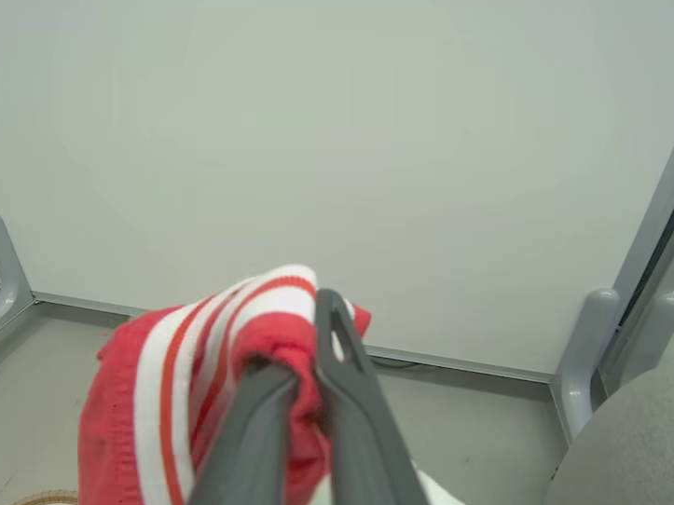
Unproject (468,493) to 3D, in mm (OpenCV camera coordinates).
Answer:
(177, 325, 601)

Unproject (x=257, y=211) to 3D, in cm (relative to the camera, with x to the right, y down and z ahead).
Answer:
(-11.2, -5.7, 63.7)

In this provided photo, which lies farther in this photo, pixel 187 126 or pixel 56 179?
pixel 56 179

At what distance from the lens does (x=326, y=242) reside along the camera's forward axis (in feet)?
2.108

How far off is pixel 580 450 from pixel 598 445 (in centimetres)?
4.0

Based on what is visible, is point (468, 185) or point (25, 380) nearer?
point (468, 185)

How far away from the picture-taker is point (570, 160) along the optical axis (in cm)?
53.2

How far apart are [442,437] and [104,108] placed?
2.193 ft

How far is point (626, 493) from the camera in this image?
32.2cm

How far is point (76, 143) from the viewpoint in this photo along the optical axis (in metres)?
0.632

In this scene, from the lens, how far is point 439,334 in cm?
69.1

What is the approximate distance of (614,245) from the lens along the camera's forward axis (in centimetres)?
57.3

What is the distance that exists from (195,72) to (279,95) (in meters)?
0.107

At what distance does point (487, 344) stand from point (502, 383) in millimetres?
143

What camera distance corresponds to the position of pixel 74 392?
0.704m

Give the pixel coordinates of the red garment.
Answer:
[157,415]

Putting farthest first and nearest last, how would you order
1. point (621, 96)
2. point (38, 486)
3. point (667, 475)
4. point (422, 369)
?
1. point (422, 369)
2. point (38, 486)
3. point (621, 96)
4. point (667, 475)

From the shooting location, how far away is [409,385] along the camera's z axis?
0.764 m
